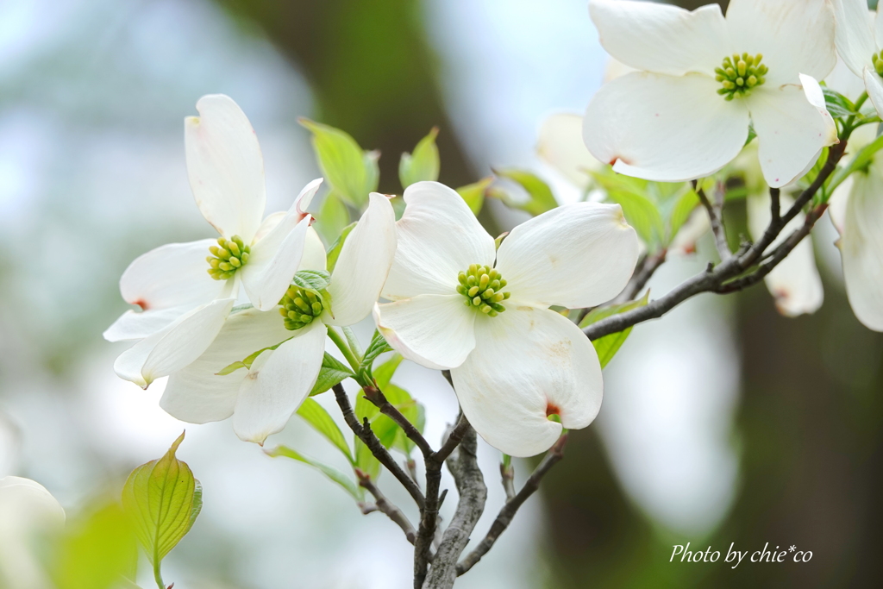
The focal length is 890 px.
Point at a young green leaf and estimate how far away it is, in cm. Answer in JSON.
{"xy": [320, 468], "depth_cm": 29.4}
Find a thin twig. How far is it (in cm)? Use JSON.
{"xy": [513, 506], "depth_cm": 26.5}
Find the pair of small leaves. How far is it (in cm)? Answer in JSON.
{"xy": [161, 503], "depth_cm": 22.8}
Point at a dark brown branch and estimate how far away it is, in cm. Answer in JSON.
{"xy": [724, 267], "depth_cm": 28.4}
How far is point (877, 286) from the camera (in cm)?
26.0
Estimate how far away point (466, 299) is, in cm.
22.0
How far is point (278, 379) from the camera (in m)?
0.206
